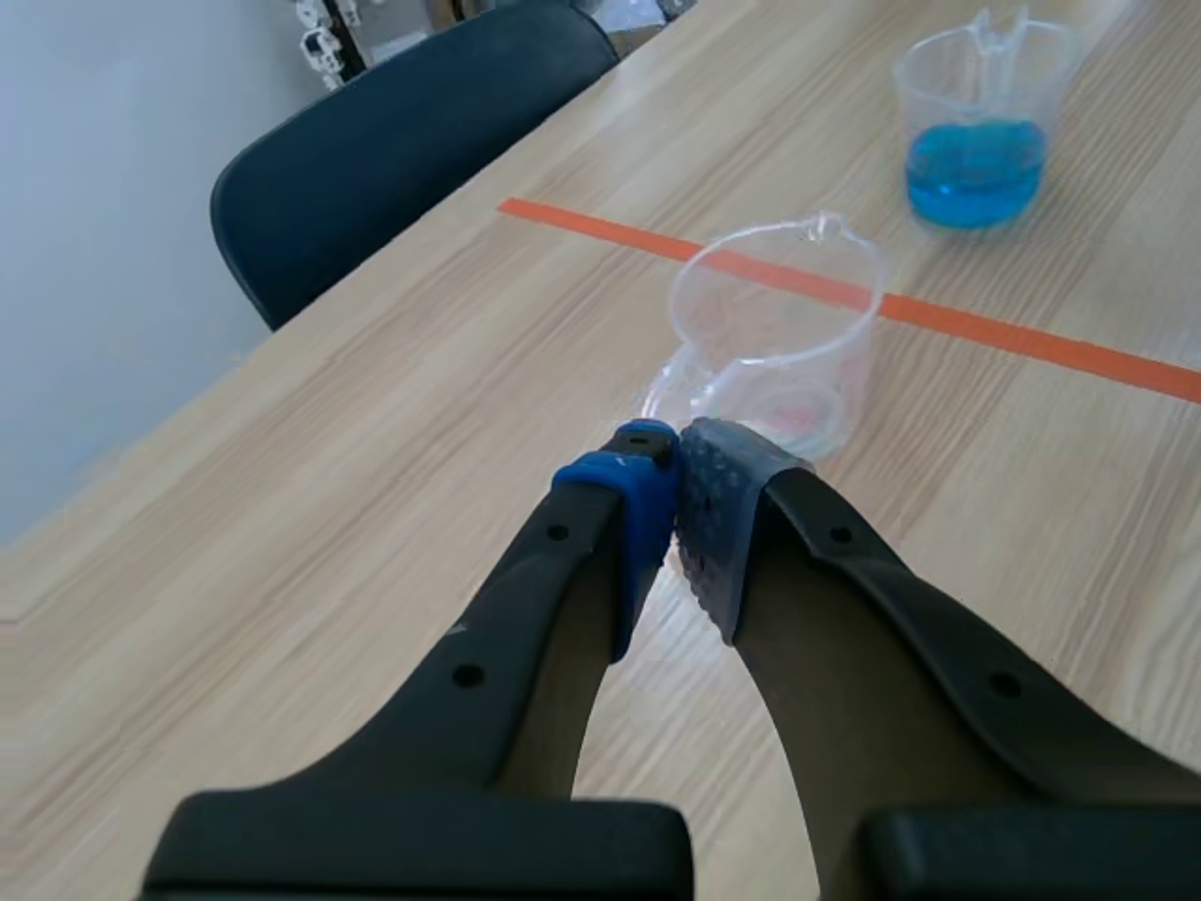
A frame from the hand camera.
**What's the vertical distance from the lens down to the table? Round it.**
The camera is at 0.29 meters.

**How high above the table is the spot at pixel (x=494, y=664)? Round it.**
It's 0.23 meters up.

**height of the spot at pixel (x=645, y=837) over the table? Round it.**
It's 0.24 meters up.

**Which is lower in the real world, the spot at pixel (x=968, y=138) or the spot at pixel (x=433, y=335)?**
It's the spot at pixel (x=433, y=335).

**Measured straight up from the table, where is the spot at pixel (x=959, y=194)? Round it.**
It's 0.03 meters up.

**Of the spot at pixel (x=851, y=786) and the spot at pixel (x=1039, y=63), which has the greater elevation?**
The spot at pixel (x=851, y=786) is higher.

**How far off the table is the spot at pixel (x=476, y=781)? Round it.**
It's 0.24 meters up.

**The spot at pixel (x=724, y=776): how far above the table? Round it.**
Its height is 0.00 meters.

